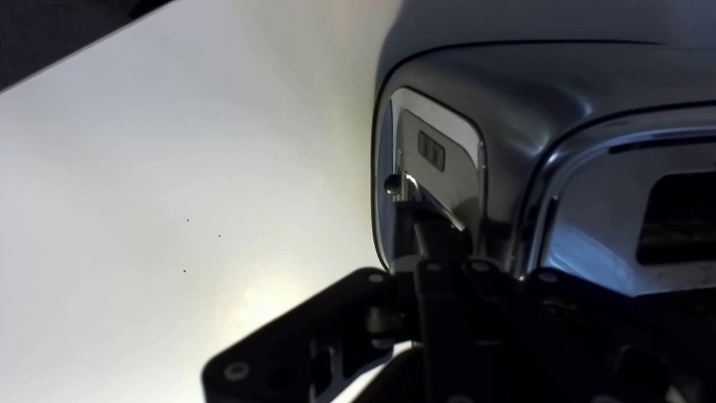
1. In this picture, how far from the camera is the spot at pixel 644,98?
13.9 centimetres.
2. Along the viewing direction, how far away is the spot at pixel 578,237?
14.9 centimetres.
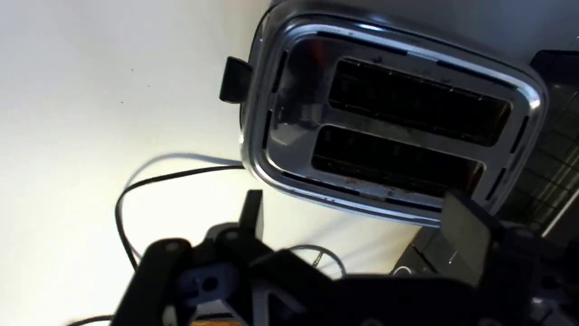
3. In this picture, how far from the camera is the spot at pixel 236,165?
45.4 centimetres.
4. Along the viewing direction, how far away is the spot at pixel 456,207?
14.6 centimetres.
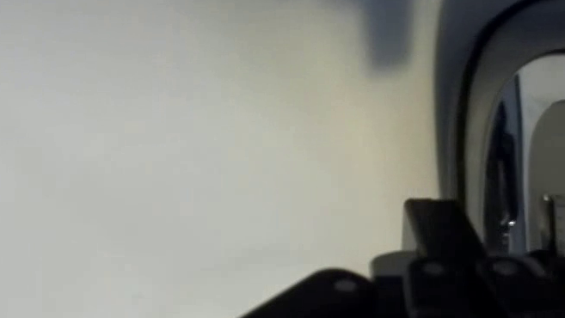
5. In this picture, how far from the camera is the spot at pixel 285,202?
21.7 centimetres.
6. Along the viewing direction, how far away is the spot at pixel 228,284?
21.5 centimetres.
